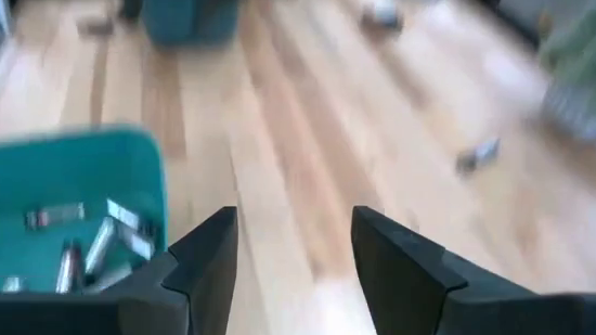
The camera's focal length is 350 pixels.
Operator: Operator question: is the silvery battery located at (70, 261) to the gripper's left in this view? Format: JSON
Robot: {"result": true}
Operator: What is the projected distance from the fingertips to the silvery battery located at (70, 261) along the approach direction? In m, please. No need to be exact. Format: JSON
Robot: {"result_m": 0.13}
